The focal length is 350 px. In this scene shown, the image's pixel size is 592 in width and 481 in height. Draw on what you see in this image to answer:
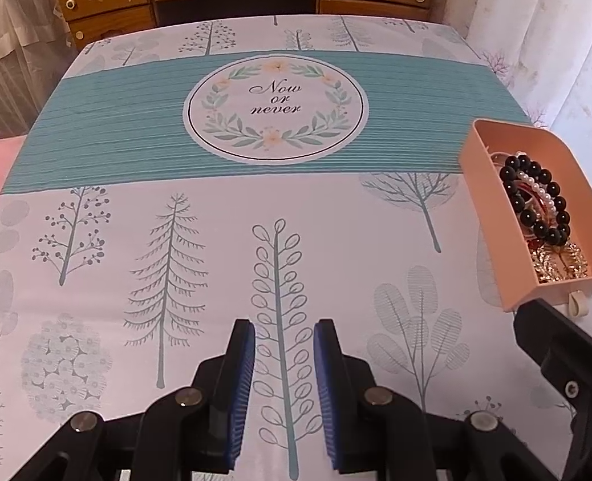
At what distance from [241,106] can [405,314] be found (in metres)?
0.269

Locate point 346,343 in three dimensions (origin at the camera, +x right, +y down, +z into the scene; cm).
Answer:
(3.5, 7.0, 23.0)

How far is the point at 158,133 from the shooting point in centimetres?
33.7

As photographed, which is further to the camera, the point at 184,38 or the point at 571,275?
the point at 184,38

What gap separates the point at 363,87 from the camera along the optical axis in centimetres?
38.3

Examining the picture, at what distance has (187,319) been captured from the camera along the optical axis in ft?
0.778

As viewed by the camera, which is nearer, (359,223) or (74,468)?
(74,468)

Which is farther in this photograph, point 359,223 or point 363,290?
point 359,223

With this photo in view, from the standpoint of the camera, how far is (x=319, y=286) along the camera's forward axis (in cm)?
25.3

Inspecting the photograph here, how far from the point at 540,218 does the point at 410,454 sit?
289 millimetres

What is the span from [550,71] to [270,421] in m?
0.670

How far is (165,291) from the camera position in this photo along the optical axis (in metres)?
0.248

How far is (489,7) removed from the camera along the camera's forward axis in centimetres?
54.3

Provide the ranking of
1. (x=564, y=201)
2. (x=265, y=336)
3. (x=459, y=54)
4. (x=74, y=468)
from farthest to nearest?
(x=459, y=54), (x=564, y=201), (x=265, y=336), (x=74, y=468)

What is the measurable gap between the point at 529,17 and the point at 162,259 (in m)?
0.720

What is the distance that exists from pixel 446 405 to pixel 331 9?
1026mm

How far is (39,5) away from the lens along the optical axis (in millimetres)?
738

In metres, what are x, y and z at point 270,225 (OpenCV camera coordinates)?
(-0.021, -0.012, 0.279)

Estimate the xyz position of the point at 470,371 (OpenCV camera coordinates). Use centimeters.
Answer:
(12.7, 9.5, 21.8)

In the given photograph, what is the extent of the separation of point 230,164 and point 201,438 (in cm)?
27.3

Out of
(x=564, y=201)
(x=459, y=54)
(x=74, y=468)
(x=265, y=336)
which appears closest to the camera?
(x=74, y=468)

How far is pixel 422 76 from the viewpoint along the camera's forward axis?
1.327 feet

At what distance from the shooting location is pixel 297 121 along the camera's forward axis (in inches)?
13.59
